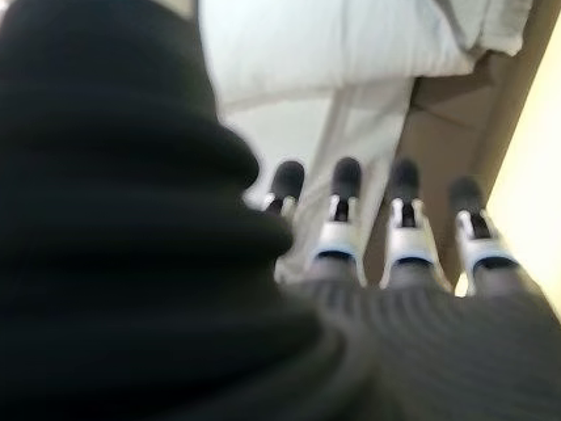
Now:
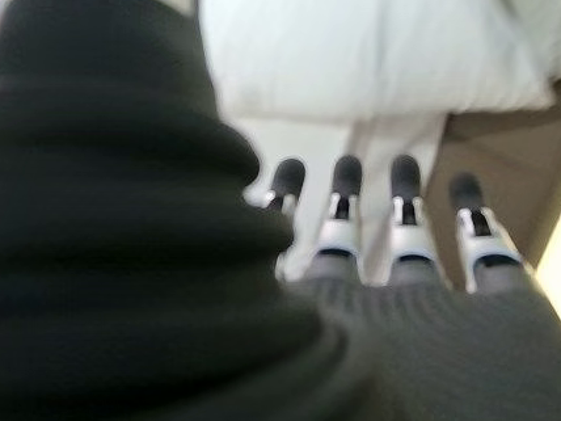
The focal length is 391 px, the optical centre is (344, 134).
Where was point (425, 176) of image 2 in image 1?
[395, 142]
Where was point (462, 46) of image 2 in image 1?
[402, 24]
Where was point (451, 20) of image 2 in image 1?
[394, 5]
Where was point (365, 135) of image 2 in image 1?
[344, 105]
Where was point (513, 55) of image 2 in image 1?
[441, 31]
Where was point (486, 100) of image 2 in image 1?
[423, 66]
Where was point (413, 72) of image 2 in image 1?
[368, 46]
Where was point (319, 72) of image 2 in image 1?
[302, 51]
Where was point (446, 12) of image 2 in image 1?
out of view
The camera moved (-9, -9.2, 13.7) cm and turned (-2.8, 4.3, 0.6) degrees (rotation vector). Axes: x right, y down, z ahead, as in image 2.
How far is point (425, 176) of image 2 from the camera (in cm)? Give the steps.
In image 1: (395, 142)
Lens distortion: small
Without the rotation = (395, 142) rotated by (2.8, -4.3, -0.6) degrees = (365, 123)
Parallax in x = 365 - 425 = -60 px
Pixels from centre = 365 - 344 = 21 px
Depth = (focal length * move right - pixels from centre * move ahead) / parallax = (391 * (-9) - 21 * 13.7) / (-60) = (-3519 - 287.7) / (-60) = -3806.7 / (-60) = 63.4 cm
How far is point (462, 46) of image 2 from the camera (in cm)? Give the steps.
In image 1: (402, 24)
Lens distortion: small
Without the rotation = (402, 24) rotated by (2.8, -4.3, -0.6) degrees = (372, 4)
Parallax in x = 372 - 462 = -90 px
Pixels from centre = 372 - 344 = 28 px
Depth = (focal length * move right - pixels from centre * move ahead) / parallax = (391 * (-9) - 28 * 13.7) / (-90) = (-3519 - 383.6) / (-90) = -3902.6 / (-90) = 43.4 cm
